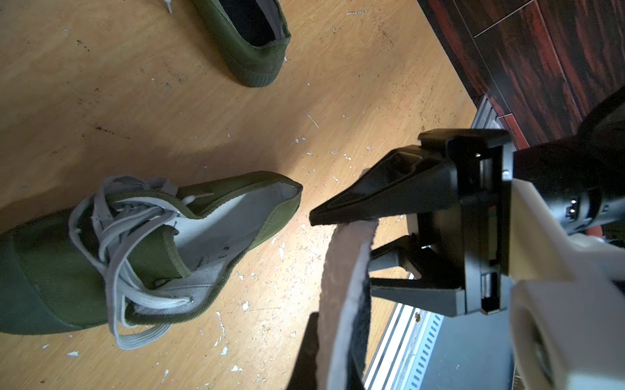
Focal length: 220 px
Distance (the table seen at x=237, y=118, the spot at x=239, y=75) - 4.7 cm
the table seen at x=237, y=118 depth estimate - 28.4 cm
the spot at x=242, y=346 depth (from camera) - 27.2 cm
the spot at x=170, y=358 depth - 23.5 cm
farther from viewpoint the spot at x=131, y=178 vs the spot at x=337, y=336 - the spot at x=131, y=178
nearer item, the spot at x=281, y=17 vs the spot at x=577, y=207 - the spot at x=577, y=207
